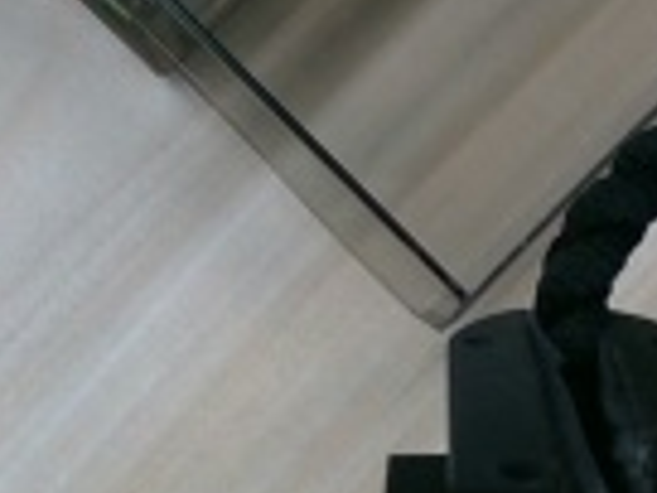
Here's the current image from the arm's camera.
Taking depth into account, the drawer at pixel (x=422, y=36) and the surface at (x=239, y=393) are 0.08 metres apart.
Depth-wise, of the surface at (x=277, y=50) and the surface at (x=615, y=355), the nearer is the surface at (x=615, y=355).
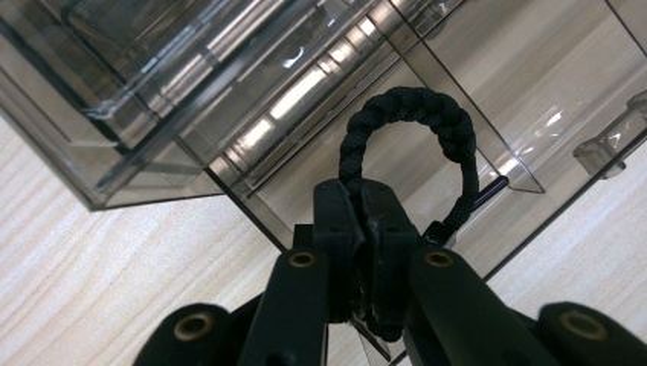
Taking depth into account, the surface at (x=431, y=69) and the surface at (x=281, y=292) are 0.13 metres apart.
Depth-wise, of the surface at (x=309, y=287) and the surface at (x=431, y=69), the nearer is the surface at (x=309, y=287).
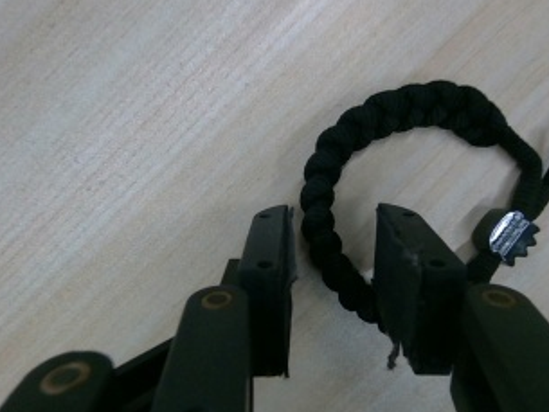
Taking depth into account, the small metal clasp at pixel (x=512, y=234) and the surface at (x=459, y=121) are 0.04 metres apart.
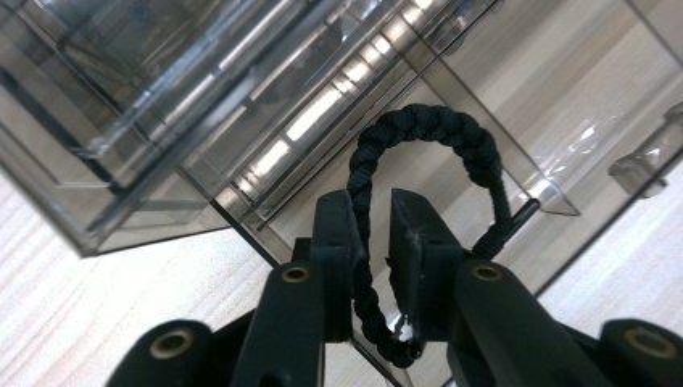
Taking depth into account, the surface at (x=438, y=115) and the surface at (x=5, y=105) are 0.09 metres apart.
